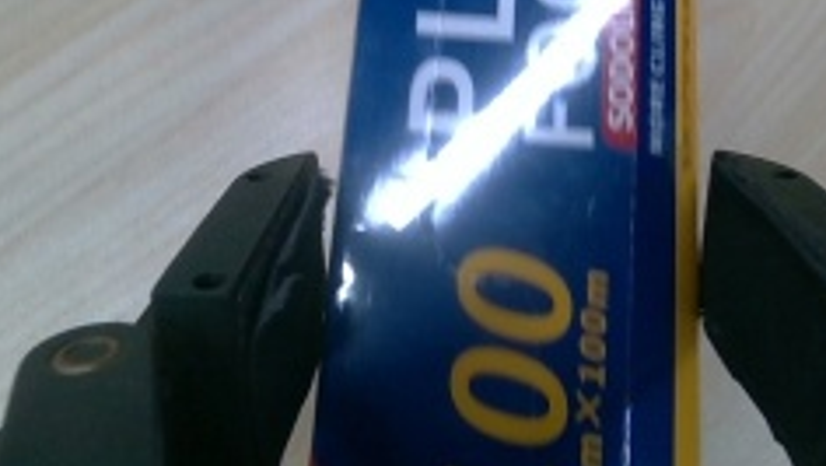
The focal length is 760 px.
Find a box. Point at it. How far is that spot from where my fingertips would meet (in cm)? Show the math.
Where the fingertips would meet: pixel (506, 212), depth ≈ 11.4 cm
Box: pixel (505, 439), depth ≈ 8.0 cm
Ahead = object depth - fingertip depth = 8.0 - 11.4 = -3.4 cm
Right of the fingertips ≈ -0.3 cm
Down from the fingertips ≈ 2.2 cm
Distance = √(ahead² + right² + down²) = √((-3.4)² + (-0.3)² + 2.2²) = 4.1 cm
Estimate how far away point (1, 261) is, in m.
0.141
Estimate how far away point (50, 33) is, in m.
0.150
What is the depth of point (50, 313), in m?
0.141
